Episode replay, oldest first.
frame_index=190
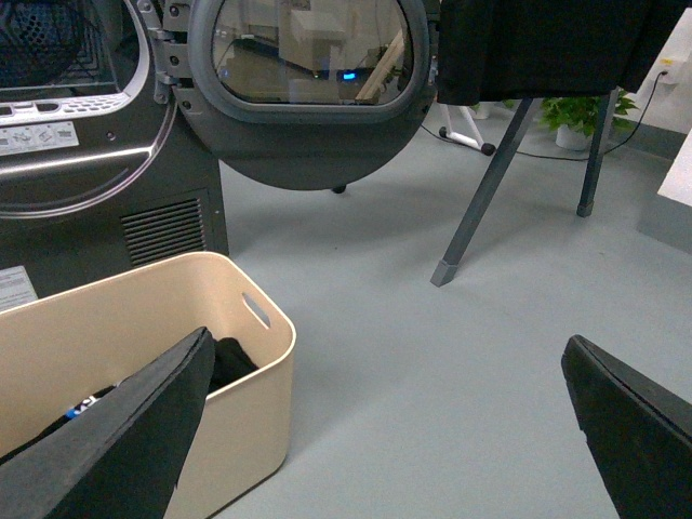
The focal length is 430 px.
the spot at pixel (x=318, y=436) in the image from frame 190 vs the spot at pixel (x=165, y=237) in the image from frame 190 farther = the spot at pixel (x=165, y=237) in the image from frame 190
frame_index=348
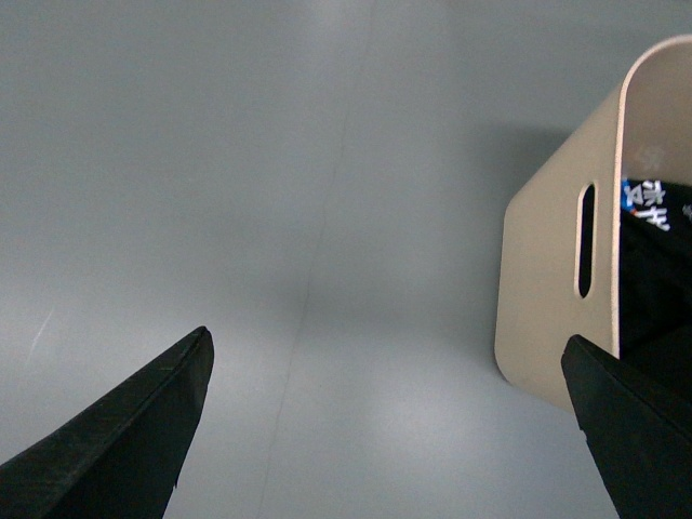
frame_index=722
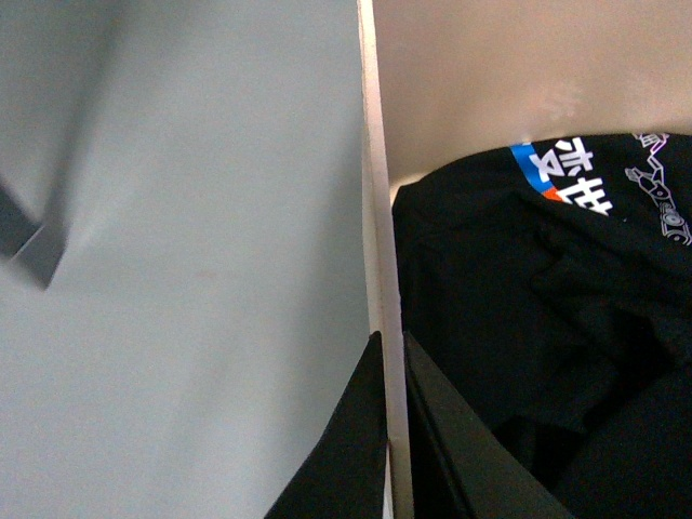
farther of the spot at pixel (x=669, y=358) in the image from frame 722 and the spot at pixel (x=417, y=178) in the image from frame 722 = the spot at pixel (x=417, y=178) in the image from frame 722
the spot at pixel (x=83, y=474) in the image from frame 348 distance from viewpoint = 0.06 meters
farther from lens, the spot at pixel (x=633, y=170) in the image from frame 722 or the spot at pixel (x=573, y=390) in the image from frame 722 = the spot at pixel (x=633, y=170) in the image from frame 722
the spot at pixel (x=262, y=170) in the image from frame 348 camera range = 0.47 meters
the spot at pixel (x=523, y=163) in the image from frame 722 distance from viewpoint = 0.28 meters
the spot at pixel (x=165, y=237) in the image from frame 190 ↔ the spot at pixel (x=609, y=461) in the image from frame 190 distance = 0.94 meters
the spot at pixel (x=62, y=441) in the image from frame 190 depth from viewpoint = 0.06 meters
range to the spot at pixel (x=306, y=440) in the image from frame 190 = 0.66 meters
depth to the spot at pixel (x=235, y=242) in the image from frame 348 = 0.46 meters
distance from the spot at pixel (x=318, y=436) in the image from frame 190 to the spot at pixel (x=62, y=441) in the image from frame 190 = 0.65 meters
